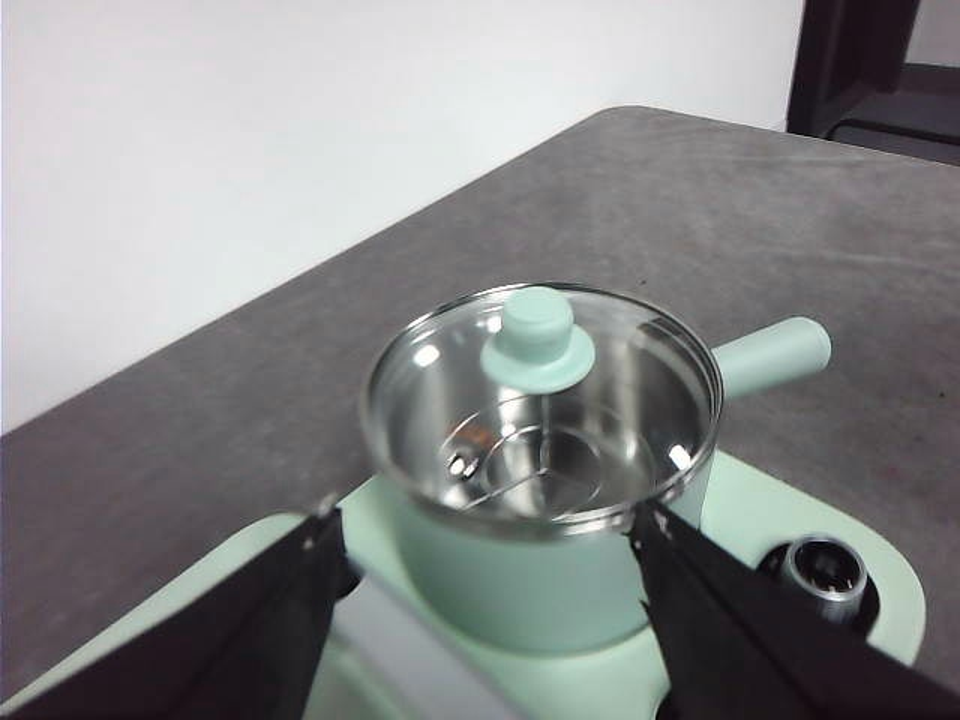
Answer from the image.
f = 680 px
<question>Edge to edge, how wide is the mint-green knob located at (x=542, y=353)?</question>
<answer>Approx. 4 centimetres</answer>
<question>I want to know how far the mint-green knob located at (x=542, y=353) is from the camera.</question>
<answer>Approx. 28 centimetres</answer>
